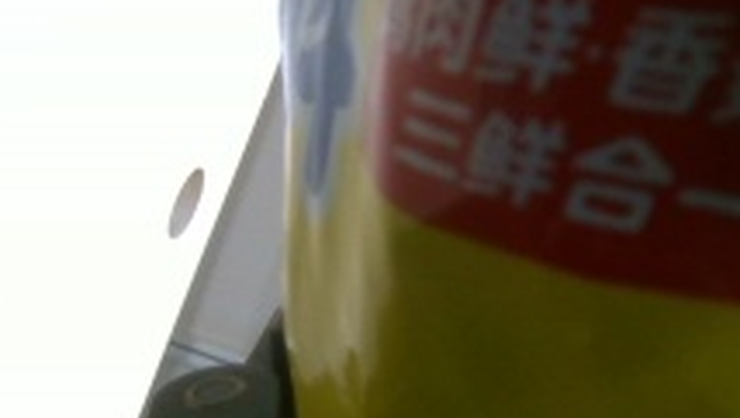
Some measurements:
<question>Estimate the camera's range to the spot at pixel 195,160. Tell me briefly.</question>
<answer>558mm.</answer>
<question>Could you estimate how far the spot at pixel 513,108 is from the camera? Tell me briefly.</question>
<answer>52mm or so.</answer>
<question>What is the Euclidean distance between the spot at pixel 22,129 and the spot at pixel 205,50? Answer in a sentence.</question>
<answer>I'd say 190mm.</answer>
